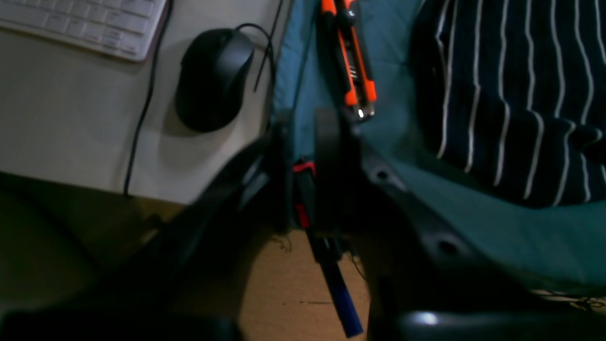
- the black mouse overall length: 102 mm
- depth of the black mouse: 272 mm
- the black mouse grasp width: 57 mm
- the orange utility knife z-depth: 298 mm
